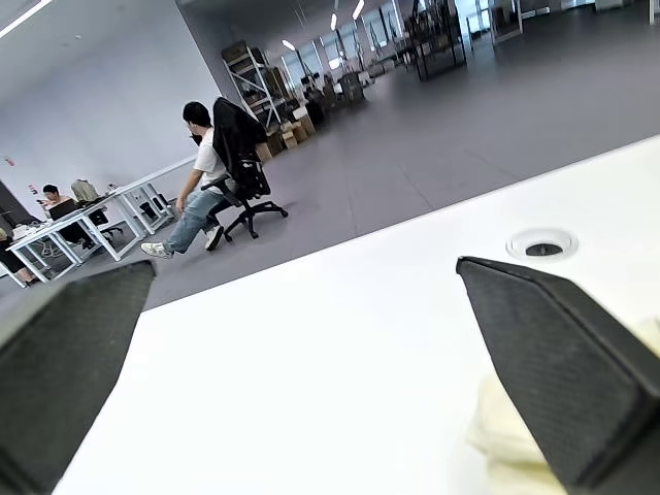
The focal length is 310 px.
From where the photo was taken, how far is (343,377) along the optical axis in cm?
31.2

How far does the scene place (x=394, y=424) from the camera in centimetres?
24.9

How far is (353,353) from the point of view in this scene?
33.7 cm

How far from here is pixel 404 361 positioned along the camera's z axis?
297 mm

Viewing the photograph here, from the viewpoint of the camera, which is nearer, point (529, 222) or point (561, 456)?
point (561, 456)

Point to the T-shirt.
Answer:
[512, 434]

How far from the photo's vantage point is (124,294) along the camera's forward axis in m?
0.08

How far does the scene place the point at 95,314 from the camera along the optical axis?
2.85 inches

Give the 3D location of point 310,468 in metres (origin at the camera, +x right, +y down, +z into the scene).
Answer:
(-0.016, 0.163, 0.248)

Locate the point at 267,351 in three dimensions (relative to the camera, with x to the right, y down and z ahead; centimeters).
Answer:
(-8.2, 11.5, 40.7)

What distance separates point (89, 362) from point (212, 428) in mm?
309

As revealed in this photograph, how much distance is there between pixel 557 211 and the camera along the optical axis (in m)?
0.39

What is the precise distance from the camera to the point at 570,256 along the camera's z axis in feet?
1.05

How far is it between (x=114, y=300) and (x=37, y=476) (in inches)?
1.49

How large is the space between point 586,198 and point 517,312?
427 mm

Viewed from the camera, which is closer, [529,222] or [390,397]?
[390,397]

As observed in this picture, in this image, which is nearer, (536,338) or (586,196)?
(536,338)

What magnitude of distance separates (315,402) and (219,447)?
104 millimetres
